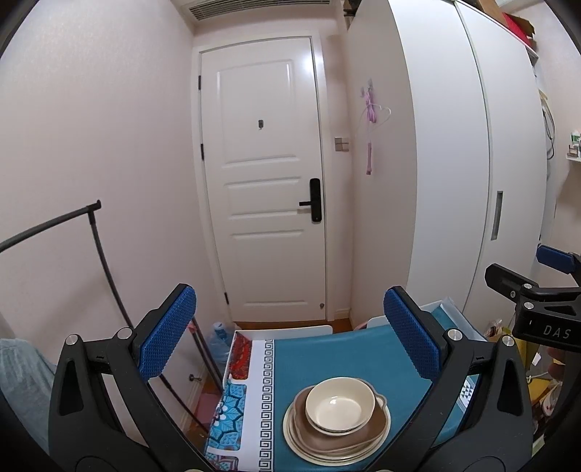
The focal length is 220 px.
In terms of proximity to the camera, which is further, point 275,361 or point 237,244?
point 237,244

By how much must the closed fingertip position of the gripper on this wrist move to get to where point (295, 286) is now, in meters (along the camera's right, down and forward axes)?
(0.041, 0.392, 1.435)

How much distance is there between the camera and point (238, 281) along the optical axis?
1.527 meters

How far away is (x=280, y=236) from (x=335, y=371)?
1062mm

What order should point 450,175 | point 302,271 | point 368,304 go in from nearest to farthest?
1. point 450,175
2. point 368,304
3. point 302,271

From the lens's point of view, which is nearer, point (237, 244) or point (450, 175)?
point (450, 175)

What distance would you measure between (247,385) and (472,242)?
956 mm

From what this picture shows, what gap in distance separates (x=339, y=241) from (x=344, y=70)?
1.192 meters

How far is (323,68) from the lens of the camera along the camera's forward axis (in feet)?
3.945

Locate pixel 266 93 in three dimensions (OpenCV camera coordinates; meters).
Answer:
(-0.145, -0.847, 1.231)

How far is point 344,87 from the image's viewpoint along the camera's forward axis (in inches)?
48.99

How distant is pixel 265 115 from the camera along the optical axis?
1.266 meters

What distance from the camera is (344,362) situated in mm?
470

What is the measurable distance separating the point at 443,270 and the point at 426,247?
149 millimetres

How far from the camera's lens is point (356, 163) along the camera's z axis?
1.313 m

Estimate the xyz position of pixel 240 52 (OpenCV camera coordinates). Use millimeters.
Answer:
(-332, -1178, 1142)

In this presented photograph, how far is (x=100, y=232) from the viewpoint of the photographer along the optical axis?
0.502 m

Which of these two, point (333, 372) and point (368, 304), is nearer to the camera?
point (333, 372)

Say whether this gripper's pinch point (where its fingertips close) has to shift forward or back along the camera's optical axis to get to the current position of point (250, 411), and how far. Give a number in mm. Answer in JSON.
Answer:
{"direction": "forward", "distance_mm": 219}

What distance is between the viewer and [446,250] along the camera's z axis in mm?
706

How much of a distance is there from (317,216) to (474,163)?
0.995 meters

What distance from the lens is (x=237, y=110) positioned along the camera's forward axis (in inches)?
49.16

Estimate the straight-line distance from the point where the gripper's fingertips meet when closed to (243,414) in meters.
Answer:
0.432

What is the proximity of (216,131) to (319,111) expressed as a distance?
664 millimetres

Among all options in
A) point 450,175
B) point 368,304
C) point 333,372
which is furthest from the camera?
point 368,304

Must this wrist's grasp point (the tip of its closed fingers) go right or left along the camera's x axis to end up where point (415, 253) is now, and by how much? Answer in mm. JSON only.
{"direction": "right", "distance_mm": 455}

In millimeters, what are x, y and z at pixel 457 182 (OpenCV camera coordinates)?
(623, -166, 643)
